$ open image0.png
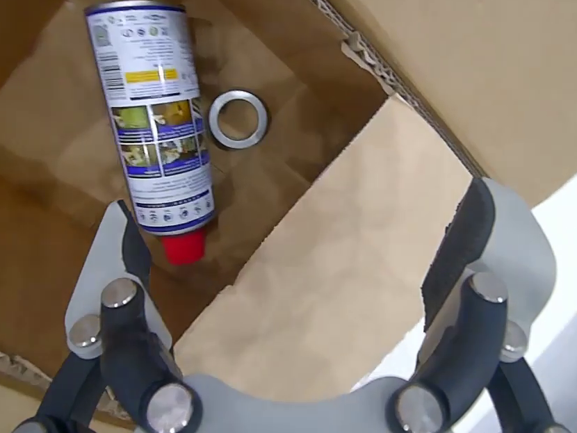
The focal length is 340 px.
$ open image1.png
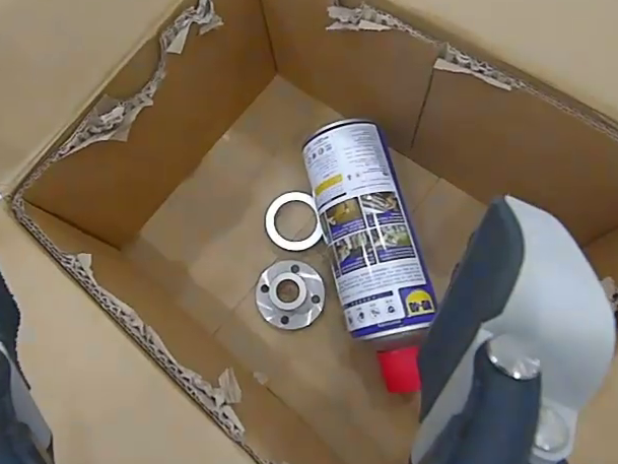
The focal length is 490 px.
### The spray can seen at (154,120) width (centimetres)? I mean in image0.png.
roughly 6.2cm

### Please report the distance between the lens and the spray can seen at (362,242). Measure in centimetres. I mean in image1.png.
roughly 33.8cm

